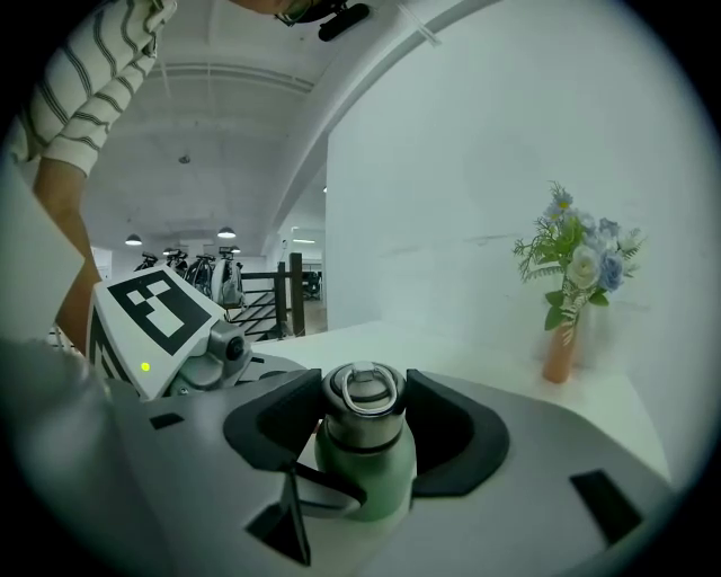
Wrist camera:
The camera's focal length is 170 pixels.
**Question:** Do you think the steel lid at <362, 385> or the spot at <473, 371> is closer to the camera?
**Answer:** The steel lid at <362, 385>.

**Question:** So how far away from us is the spot at <448, 396> in this picture (inches)? No need to be exact.
**Answer:** ~3 inches.

**Question:** What depth would a depth sensor at the camera report for the spot at <301, 379> (inches)? No need to be exact.
**Answer:** ~4 inches.

**Question:** What's the distance between the spot at <516, 333> and the steel lid at <362, 385> (inches)? No need to be exact.
**Answer:** ~17 inches.

**Question:** is the camera less than 1 inch away from the spot at <444, 387>
**Answer:** No.

